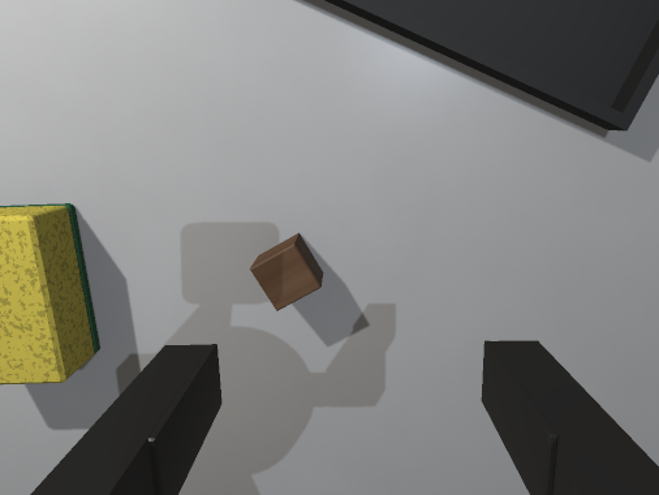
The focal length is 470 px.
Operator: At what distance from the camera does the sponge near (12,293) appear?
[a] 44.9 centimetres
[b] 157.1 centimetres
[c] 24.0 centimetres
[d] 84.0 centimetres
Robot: [c] 24.0 centimetres
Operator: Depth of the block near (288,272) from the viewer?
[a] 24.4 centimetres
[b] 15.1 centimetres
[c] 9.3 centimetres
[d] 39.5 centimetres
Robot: [a] 24.4 centimetres
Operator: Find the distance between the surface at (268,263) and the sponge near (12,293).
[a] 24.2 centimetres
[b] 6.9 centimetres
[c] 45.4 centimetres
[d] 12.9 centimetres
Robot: [d] 12.9 centimetres
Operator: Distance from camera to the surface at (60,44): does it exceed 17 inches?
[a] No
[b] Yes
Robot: [a] No
